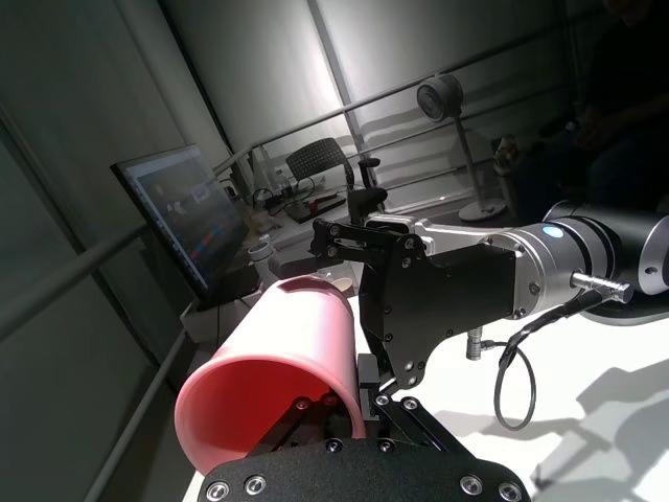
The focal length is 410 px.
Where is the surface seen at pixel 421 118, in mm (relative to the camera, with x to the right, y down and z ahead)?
(683, -993, 3082)

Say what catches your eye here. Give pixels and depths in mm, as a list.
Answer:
- chair (319, 161): 2818 mm
- monitor (189, 224): 1078 mm

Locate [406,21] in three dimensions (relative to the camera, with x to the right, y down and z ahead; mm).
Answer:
(518, -1582, 2811)

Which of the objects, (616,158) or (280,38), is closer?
(616,158)

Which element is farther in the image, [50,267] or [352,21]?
[352,21]

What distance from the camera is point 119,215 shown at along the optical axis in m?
1.491

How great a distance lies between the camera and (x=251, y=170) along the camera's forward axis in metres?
3.382

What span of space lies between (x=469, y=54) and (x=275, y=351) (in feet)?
10.475

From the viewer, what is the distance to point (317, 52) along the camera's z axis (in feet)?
9.771

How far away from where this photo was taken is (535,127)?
9.657ft

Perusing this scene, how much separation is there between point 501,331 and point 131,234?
1.008 meters

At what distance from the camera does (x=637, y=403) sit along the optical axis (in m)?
0.380

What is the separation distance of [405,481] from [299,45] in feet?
10.753

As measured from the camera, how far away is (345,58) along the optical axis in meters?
2.987

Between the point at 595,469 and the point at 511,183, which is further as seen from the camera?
the point at 511,183

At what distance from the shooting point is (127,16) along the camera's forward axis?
7.342 feet

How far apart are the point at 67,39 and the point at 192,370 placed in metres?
1.376

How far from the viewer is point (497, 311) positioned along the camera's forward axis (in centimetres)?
24.9
